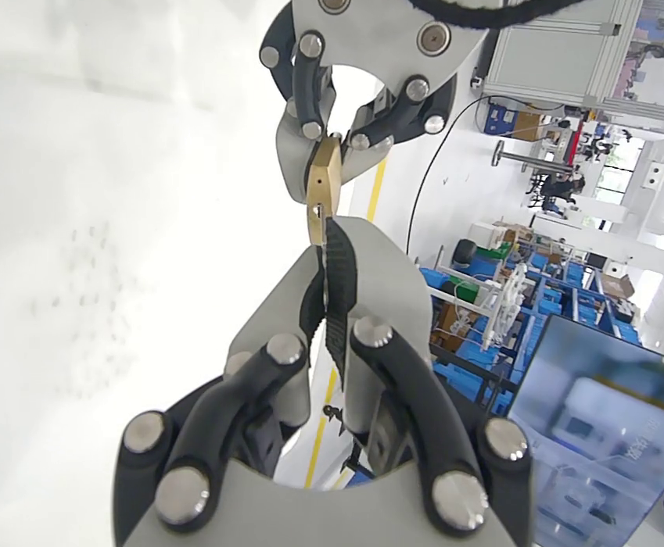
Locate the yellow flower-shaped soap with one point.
Can't see any yellow flower-shaped soap
